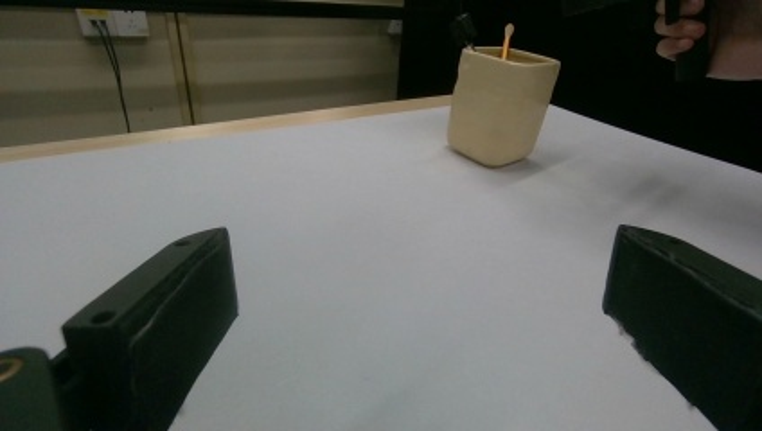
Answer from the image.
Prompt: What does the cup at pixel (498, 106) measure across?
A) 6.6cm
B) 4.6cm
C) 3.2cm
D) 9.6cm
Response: D

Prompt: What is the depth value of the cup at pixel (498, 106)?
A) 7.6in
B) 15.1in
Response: B

